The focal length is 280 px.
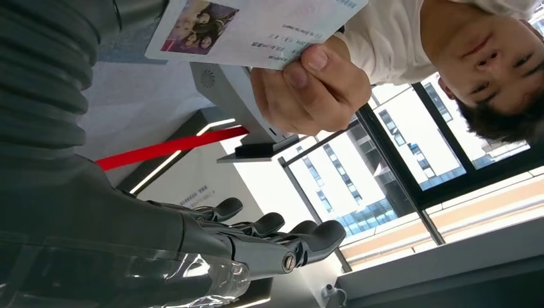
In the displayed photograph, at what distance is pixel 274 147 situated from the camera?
1315mm

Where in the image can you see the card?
(256, 26)

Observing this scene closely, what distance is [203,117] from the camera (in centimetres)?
318.5
